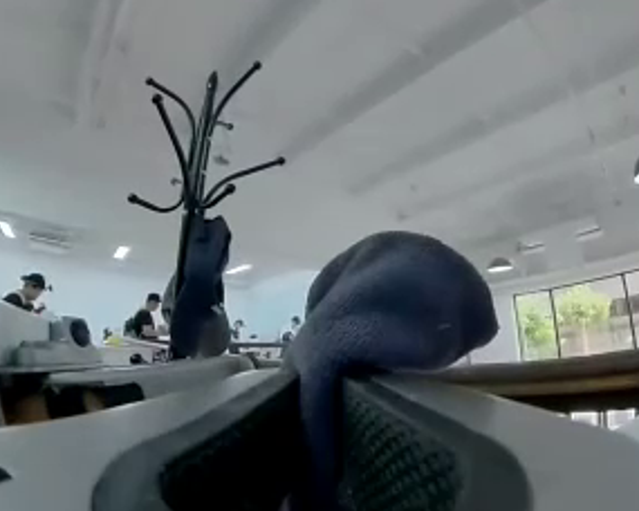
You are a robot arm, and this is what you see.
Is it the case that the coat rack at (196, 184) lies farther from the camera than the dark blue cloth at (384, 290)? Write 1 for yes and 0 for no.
1

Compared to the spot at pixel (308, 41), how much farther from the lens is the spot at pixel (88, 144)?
93 cm.

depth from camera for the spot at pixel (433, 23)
289 cm.

